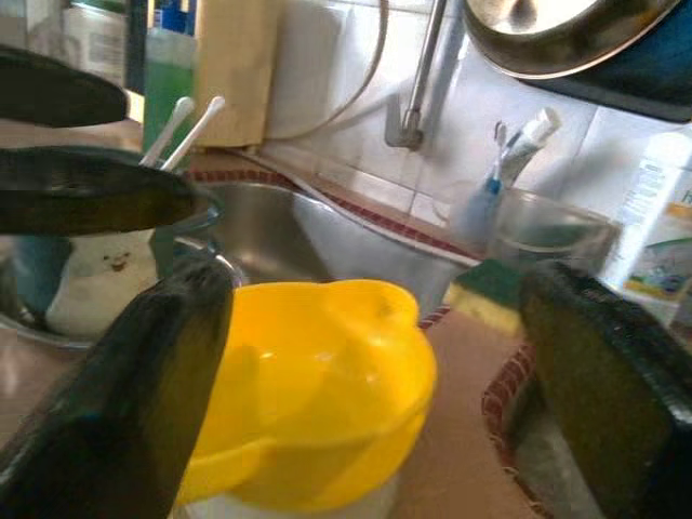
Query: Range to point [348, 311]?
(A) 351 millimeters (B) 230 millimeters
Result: (B) 230 millimeters
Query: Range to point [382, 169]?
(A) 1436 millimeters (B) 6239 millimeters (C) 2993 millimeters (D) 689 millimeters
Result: (D) 689 millimeters
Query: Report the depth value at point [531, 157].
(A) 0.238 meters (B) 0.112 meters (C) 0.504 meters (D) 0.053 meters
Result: (C) 0.504 meters
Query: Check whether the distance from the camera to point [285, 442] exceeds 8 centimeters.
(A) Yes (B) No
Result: (A) Yes
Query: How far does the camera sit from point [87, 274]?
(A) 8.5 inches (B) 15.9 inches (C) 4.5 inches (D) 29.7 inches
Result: (A) 8.5 inches
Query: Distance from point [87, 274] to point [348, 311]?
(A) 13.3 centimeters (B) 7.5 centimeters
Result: (A) 13.3 centimeters
